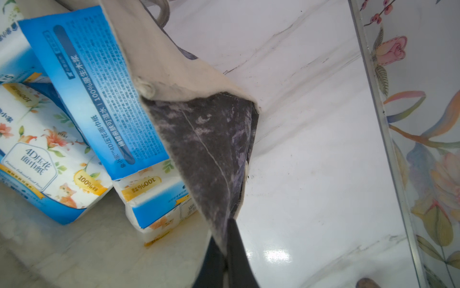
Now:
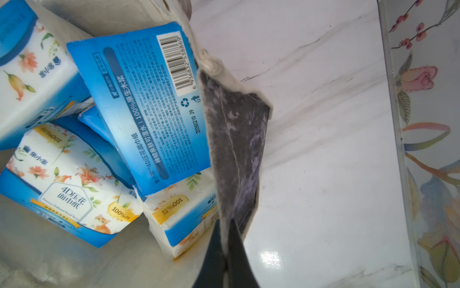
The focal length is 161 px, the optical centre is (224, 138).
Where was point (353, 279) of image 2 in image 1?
[350, 255]
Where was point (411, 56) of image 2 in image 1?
[382, 30]
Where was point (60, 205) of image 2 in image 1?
moved
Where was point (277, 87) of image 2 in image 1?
[256, 77]
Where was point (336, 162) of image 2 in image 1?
[321, 142]
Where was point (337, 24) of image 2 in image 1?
[308, 8]
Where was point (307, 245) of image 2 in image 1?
[302, 228]
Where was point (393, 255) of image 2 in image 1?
[387, 226]
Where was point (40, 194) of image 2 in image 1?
moved
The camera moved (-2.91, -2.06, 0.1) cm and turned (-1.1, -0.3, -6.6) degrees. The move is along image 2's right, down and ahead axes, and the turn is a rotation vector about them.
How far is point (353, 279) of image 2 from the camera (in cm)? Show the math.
In image 1: (350, 255)
Lens distortion: small, but non-square pixels can throw off triangulation
Depth ≈ 29.3 cm
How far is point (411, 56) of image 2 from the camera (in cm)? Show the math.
In image 1: (382, 30)
Lens distortion: small, but non-square pixels can throw off triangulation
Depth ≈ 33.8 cm
